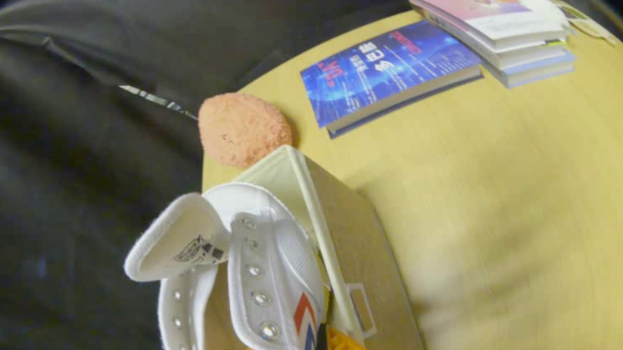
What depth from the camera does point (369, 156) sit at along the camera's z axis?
0.375m

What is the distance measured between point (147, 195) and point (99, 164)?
5.86 inches

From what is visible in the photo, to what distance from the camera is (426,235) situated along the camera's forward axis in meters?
0.292

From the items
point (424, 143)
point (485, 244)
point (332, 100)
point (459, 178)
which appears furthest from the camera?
point (332, 100)

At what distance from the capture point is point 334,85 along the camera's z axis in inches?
16.48

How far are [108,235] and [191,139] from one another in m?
0.385

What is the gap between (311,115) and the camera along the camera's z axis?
467 millimetres

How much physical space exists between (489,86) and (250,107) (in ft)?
1.197

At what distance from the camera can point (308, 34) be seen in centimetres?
62.4

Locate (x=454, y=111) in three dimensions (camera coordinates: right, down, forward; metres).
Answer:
(0.193, -0.109, 0.334)

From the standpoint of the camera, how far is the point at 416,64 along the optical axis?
1.165 ft

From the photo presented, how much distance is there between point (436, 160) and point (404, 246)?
12.9cm

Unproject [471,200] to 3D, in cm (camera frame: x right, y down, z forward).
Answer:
(18.5, 2.6, 28.0)

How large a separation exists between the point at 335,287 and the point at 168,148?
0.661 m

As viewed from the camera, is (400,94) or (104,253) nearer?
(400,94)

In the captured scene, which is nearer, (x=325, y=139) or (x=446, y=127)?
(x=446, y=127)

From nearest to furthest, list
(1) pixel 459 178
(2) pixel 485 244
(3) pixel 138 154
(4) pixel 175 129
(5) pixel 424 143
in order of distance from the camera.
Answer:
(2) pixel 485 244 → (1) pixel 459 178 → (5) pixel 424 143 → (3) pixel 138 154 → (4) pixel 175 129

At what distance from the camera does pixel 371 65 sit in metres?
0.398

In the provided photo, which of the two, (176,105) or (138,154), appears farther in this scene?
(176,105)

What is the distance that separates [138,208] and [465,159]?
0.627 meters

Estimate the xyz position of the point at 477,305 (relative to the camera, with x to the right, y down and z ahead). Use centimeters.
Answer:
(18.6, 15.3, 22.7)

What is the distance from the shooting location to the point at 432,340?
0.233 m

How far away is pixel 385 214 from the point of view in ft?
1.081
